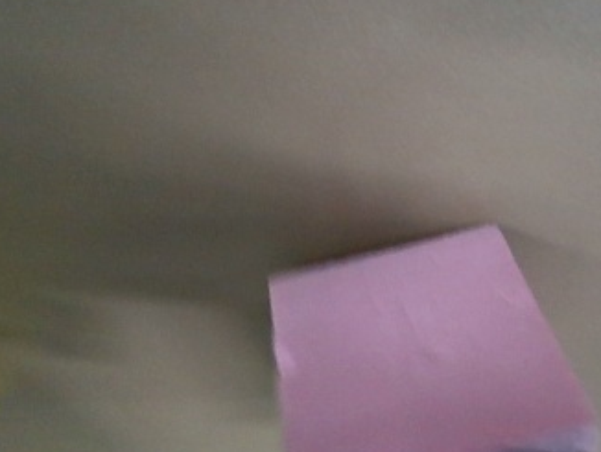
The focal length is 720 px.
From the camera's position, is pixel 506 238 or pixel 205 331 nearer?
pixel 506 238

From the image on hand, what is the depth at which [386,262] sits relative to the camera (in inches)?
6.84

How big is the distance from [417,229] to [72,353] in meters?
0.10

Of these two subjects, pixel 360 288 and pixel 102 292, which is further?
pixel 102 292

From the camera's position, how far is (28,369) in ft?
0.71

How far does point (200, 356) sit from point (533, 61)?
12.3 cm

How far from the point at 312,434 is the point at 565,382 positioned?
51 mm

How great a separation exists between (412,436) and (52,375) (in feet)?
0.40

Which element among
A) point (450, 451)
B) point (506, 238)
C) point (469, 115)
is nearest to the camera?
point (450, 451)

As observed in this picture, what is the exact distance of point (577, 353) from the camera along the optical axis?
0.659 feet

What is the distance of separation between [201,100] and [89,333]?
8.2cm

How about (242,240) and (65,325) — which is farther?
(65,325)

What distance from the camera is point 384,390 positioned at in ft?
0.48

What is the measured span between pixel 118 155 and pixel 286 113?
0.04 meters

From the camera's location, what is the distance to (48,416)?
9.03 inches

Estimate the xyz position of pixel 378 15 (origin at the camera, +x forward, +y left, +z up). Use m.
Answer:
(0.141, -0.016, 0.042)

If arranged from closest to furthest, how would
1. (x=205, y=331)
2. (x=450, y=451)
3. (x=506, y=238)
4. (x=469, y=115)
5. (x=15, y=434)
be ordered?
(x=450, y=451), (x=469, y=115), (x=506, y=238), (x=205, y=331), (x=15, y=434)

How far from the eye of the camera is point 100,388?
220 millimetres

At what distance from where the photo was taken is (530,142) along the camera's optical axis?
0.516ft

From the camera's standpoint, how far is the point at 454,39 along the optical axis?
143 mm

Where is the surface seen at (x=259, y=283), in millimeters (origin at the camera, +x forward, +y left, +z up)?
(189, 10, -15)

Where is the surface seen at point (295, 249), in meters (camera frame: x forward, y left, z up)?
(0.181, 0.001, -0.006)

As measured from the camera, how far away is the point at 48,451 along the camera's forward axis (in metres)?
0.24
